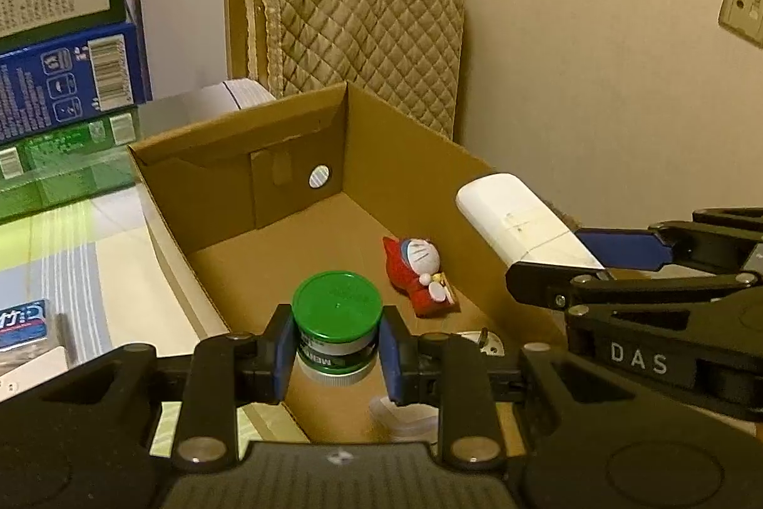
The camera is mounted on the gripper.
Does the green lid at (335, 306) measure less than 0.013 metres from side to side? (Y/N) N.
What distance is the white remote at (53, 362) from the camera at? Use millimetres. Approximately 276 millimetres.
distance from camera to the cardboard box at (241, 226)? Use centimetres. That's 43.5 centimetres.
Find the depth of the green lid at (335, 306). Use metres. It's roughly 0.146 metres from the lens.
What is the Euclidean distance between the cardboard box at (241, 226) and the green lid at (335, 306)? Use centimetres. About 30.3 centimetres, straight-line.
